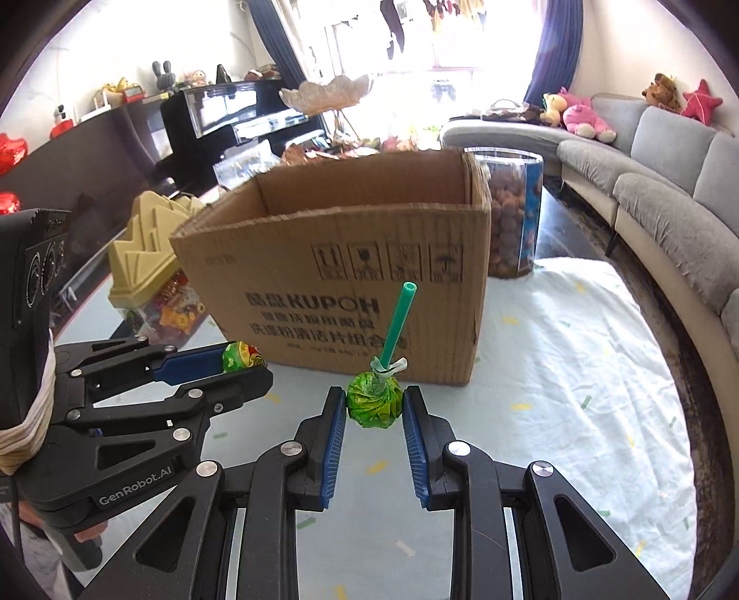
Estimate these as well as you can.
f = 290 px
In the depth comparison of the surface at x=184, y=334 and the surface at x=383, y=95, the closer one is the surface at x=184, y=334.
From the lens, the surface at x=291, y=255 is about 160 mm away.
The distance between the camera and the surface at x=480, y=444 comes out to 180 mm.
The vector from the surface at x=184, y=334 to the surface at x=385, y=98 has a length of 4147 mm.
